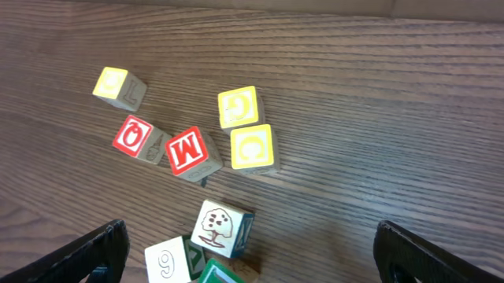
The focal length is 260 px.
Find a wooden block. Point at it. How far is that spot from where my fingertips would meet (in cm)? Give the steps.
Where the fingertips would meet: pixel (249, 234), depth ≈ 9.5 cm
Wooden block: pixel (223, 226), depth ≈ 16.8 cm
Ahead = object depth - fingertip depth = 16.8 - 9.5 = 7.3 cm
Right of the fingertips ≈ -1.7 cm
Down from the fingertips ≈ 2.2 cm
Distance = √(ahead² + right² + down²) = √(7.3² + (-1.7)² + 2.2²) = 7.8 cm
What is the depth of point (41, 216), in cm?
24.8
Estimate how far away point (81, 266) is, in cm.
7.0
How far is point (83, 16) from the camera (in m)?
0.322
